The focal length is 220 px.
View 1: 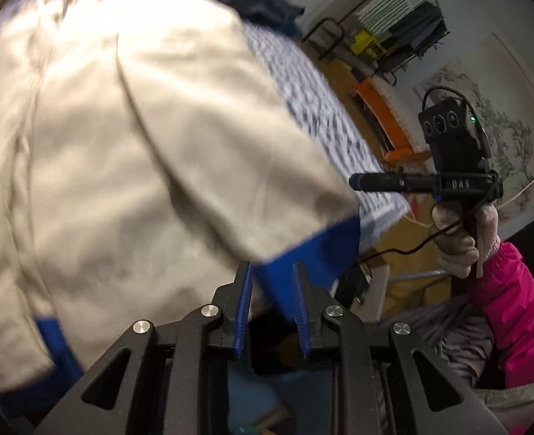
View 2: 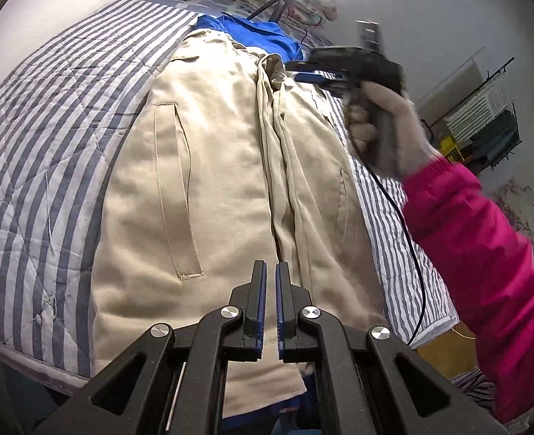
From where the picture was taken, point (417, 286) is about 32.8 centimetres away.
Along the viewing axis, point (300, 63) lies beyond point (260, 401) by 16.6 centimetres.
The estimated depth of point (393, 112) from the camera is 21.1 centimetres.
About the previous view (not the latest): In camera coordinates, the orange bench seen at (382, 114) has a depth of 135.7 centimetres.
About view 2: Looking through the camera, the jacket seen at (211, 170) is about 19.1 centimetres away.
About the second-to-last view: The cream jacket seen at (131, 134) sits 16.4 centimetres from the camera.
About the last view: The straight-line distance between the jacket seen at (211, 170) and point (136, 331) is 14.2 centimetres.
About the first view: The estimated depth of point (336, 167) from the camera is 31.7 centimetres.
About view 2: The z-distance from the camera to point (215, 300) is 14.1 centimetres.
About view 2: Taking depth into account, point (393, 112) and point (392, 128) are 2.1 centimetres apart.
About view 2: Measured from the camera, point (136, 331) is 10.5 centimetres away.
